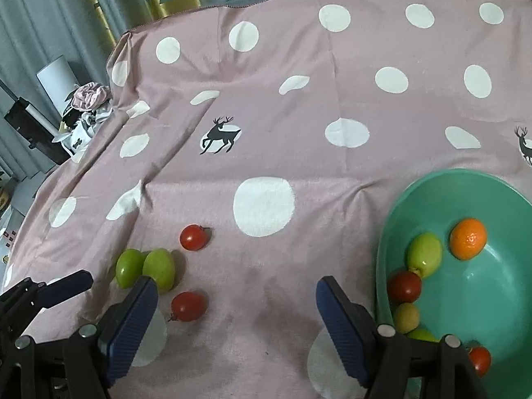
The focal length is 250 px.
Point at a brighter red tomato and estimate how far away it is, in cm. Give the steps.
Pixel: (189, 305)
Endpoints: (170, 306), (207, 306)
Apparent size = 207 - 170 = 37 px
True size ~ 3.4 cm
Depth = focal length * true size / apparent size = 250 * 3.4 / 37 = 23.0 cm
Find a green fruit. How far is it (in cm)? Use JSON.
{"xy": [423, 254], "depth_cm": 17.3}
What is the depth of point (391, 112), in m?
0.335
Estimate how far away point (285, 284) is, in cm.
22.2
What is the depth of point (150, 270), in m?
0.236
